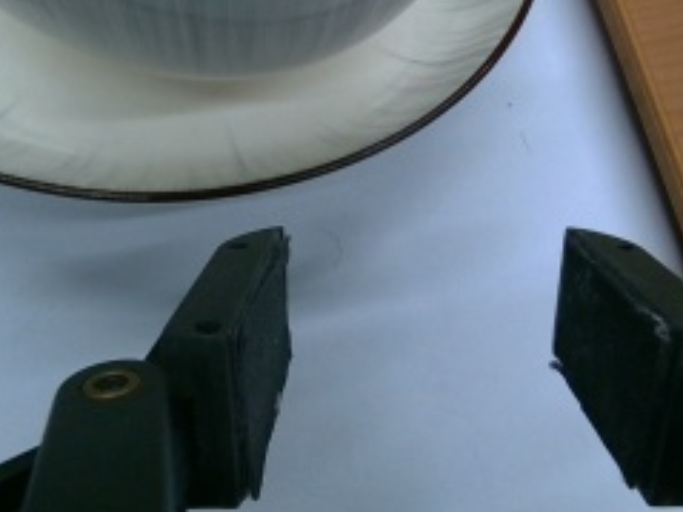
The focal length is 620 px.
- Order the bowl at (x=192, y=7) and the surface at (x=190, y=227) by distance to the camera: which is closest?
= bowl at (x=192, y=7)
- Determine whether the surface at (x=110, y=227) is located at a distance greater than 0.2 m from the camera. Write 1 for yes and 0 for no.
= 0
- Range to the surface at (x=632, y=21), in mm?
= 174
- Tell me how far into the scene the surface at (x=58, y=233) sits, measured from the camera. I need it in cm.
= 13.3
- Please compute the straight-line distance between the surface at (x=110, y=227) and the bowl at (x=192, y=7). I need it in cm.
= 6.3
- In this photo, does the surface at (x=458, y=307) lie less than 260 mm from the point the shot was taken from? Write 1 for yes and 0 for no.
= 1
